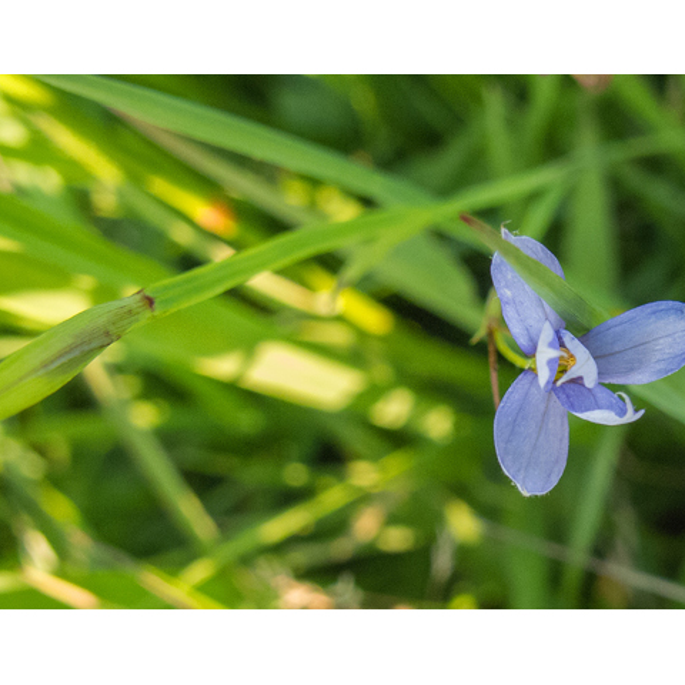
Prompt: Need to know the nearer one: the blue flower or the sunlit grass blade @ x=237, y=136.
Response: blue flower

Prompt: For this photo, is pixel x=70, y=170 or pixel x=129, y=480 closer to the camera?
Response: pixel x=70, y=170

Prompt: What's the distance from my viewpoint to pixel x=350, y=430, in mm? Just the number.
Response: 127

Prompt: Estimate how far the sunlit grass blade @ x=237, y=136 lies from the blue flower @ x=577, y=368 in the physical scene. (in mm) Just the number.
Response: 46

